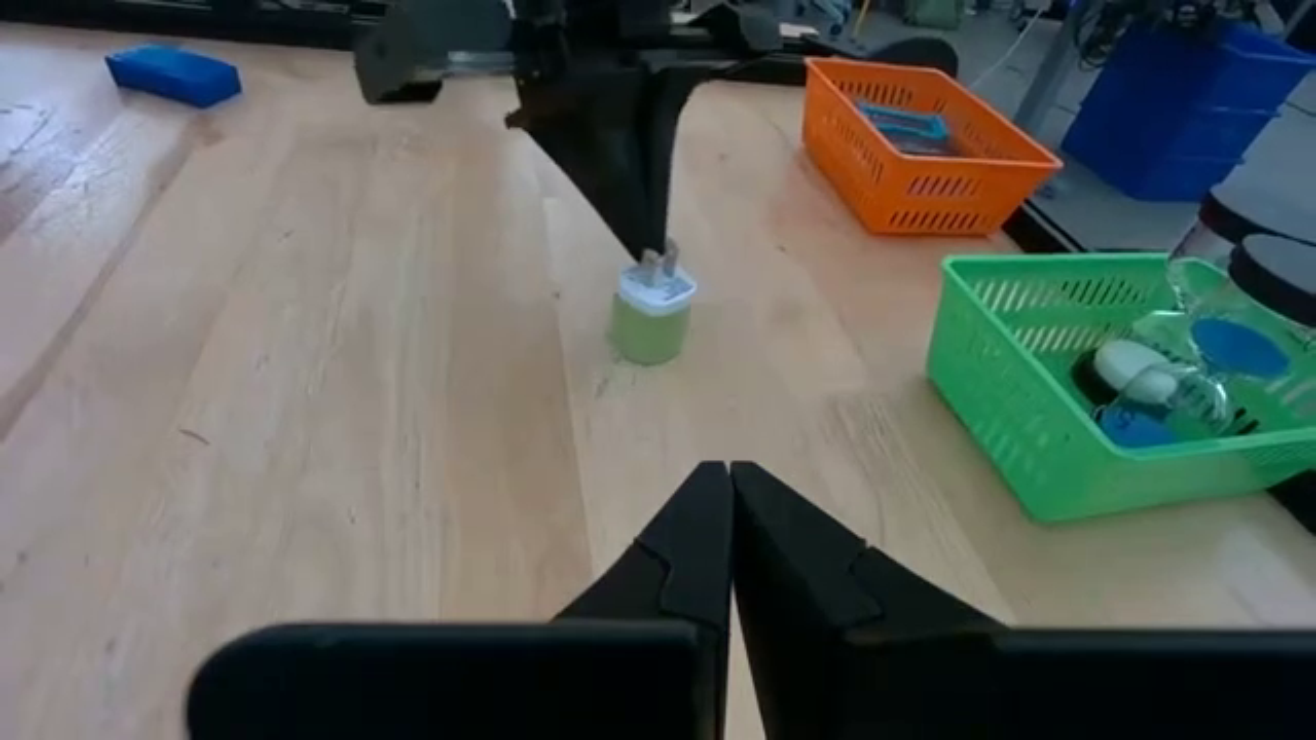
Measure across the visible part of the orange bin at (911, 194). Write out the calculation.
Real size: about 15.7 cm
Edges: (804, 143), (1054, 157)
Apparent size = sqrt((1054 - 804)^2 + (157 - 143)^2) = 250 px
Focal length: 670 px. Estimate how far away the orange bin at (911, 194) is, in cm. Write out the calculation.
Distance from the camera = focal length * real size / apparent size = 670 * 15.7 / 250 = 42.1 cm
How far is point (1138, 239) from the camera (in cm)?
239.1
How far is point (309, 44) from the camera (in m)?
0.498
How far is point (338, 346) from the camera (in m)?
0.275
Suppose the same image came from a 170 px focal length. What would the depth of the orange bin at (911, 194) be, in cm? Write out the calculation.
Distance from the camera = focal length * real size / apparent size = 170 * 15.7 / 250 = 10.7 cm
